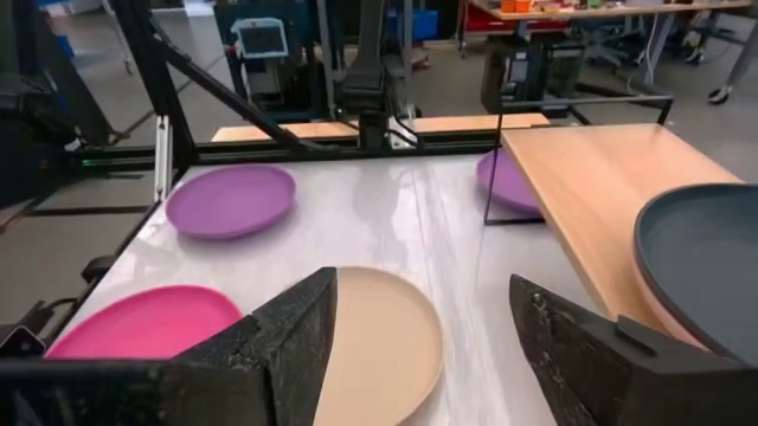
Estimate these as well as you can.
Operator: Homework: in the wrist camera image, how far above or below the gripper axis is the beige plate @ x=379, y=343?
Robot: down 0.208 meters
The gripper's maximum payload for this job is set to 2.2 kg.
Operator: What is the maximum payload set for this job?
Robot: 2.2 kg
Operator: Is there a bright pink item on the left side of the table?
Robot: Yes, there is.
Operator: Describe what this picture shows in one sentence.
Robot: A robot's open black gripper is over a white table with several colourful plates, next to a raised wooden shelf with a dark plate on it, in a workshop-like room.
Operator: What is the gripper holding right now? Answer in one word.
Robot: Nothing
